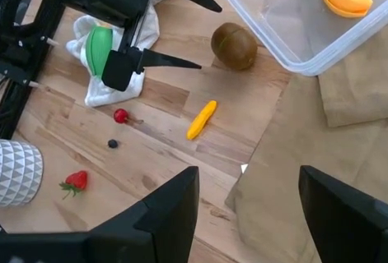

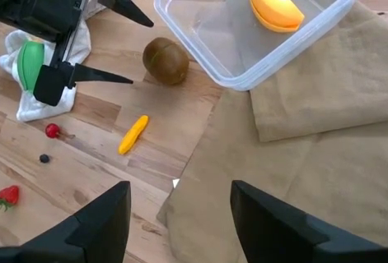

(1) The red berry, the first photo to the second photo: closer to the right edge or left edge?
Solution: left edge
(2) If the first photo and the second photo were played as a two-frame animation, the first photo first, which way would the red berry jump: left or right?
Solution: left
